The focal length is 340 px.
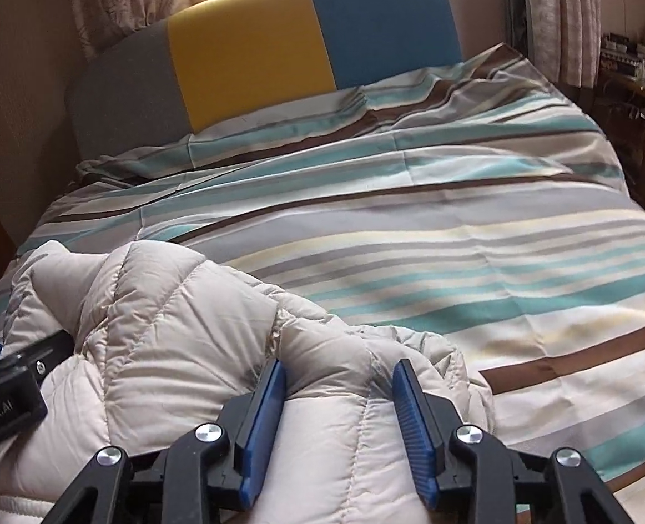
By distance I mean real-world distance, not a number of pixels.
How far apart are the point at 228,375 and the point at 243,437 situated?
46 millimetres

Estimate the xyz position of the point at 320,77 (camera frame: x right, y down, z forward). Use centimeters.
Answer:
(-1.1, -45.6, 75.9)

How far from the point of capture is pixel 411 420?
85mm

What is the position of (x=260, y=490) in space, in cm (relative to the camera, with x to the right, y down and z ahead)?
(-1.7, 5.8, 7.2)

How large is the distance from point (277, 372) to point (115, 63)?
98.8 centimetres

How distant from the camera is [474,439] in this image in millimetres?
66

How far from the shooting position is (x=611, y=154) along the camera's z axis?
44.6 centimetres

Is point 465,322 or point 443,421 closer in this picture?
point 443,421

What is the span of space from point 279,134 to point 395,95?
28.5 centimetres

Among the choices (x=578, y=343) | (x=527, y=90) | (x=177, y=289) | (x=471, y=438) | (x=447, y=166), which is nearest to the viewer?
(x=471, y=438)

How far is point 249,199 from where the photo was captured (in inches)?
18.72

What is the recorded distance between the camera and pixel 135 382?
0.105 meters

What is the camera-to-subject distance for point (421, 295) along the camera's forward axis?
233 millimetres

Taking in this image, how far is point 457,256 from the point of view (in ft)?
0.830

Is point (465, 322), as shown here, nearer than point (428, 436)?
No

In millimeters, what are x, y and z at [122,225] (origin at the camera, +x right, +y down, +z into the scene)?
(-335, -67, 503)

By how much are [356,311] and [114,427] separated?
17.6 cm

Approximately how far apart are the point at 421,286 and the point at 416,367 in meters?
0.131

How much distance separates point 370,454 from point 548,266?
0.223 meters

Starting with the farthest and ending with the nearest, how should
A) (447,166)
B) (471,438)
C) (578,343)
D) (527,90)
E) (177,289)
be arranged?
(527,90) → (447,166) → (578,343) → (177,289) → (471,438)

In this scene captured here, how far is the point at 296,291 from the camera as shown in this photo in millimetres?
264

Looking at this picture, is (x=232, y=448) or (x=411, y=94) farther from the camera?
(x=411, y=94)

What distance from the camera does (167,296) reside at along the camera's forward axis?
0.134 m
